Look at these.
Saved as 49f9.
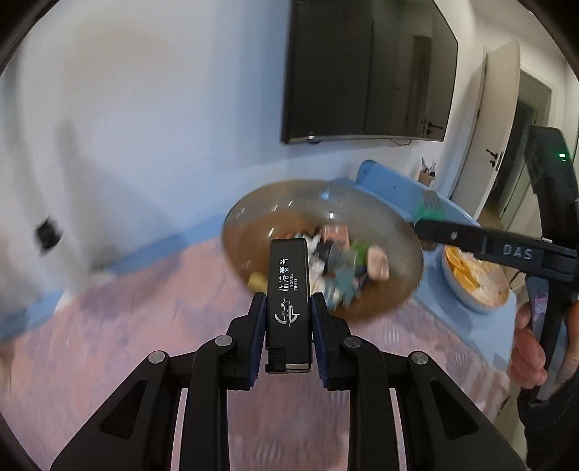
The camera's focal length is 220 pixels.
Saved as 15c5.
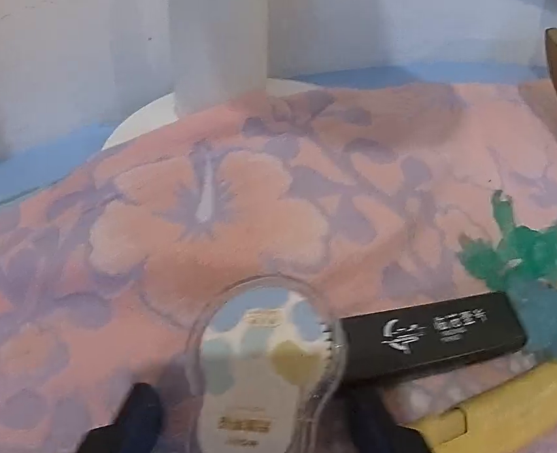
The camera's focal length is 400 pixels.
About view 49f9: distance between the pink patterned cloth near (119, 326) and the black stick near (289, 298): 23.2 cm
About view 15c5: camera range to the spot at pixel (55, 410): 10.5 cm
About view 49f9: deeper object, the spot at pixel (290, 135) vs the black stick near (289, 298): the spot at pixel (290, 135)
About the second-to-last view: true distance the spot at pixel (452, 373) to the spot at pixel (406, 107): 59.9 cm
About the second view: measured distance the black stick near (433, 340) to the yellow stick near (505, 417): 3.6 cm
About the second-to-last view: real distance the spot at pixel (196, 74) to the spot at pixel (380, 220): 37.1 cm
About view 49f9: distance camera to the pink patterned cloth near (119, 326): 19.9 cm
